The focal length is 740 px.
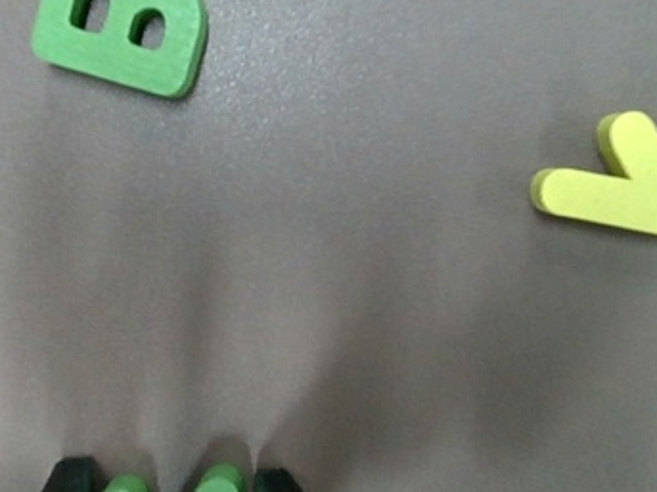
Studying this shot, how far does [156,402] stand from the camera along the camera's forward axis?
149mm

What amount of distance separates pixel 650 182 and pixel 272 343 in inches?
2.97

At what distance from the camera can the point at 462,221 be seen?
0.482ft

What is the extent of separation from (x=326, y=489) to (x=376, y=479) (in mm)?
10

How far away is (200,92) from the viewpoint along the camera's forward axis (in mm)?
142

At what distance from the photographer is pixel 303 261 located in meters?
0.147

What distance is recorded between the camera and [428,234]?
14.7 centimetres

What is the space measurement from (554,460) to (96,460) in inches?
3.62

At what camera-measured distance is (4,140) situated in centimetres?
14.2

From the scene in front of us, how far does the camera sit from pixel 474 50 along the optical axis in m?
0.143

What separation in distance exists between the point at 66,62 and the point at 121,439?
0.077 meters

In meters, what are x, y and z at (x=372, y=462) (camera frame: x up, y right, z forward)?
(-0.043, 0.008, 0.152)

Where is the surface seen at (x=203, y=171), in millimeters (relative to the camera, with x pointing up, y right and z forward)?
(15, -25, 144)

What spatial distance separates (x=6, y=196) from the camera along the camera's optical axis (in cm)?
14.3

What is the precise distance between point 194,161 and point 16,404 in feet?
0.207

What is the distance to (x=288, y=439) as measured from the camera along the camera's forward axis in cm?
15.1

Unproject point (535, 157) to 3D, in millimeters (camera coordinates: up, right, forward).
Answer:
(17, 39, 146)

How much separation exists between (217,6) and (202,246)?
0.047 m
